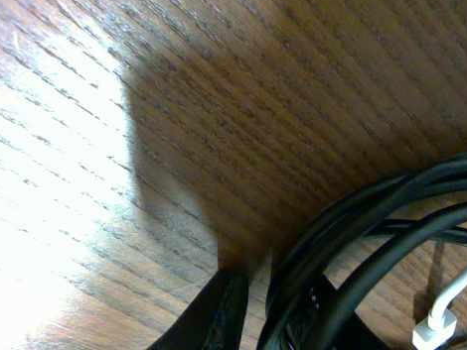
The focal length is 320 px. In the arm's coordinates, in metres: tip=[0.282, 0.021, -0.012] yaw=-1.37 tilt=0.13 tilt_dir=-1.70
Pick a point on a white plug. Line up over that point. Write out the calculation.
White plug: pixel (434, 330)
Going straight down, the gripper lands at: (264, 285)
Offset right in the picture: about 0.052 m
Offset up in the picture: about -0.016 m
Picture right, in the arm's axes = (cos(yaw), sin(yaw)) = (cos(-1.37), sin(-1.37)) = (0.199, -0.980)
Picture up, in the arm's axes = (-sin(yaw), cos(yaw)) = (0.980, 0.199)
Move = offset right * picture right + offset up * picture up = 0.052 * (0.199, -0.980) + (-0.016) * (0.980, 0.199) = (-0.005, -0.054) m
Target = tip + move = (0.282, 0.021) + (-0.005, -0.054) = (0.277, -0.033) m
Distance to move = sqrt((-0.005)^2 + (-0.054)^2) = 0.054 m
Lined up before the move (within 0.02 m)? 0.054 >= 0.02, so no
